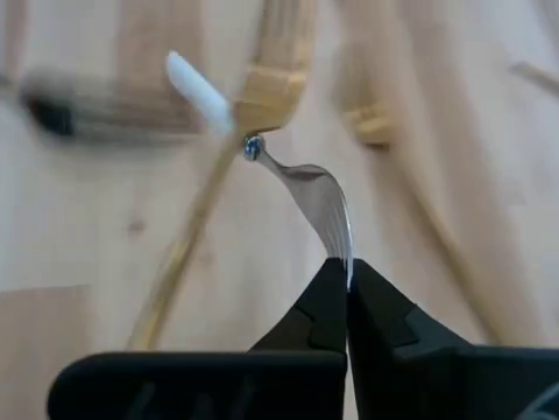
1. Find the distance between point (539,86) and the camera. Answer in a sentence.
It's roughly 257 millimetres from the lens.
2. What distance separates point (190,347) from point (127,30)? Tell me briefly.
About 174 millimetres, straight-line.
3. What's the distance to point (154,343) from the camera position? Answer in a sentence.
I'd say 164 millimetres.
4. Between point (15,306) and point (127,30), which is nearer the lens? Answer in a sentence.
I'd say point (15,306).
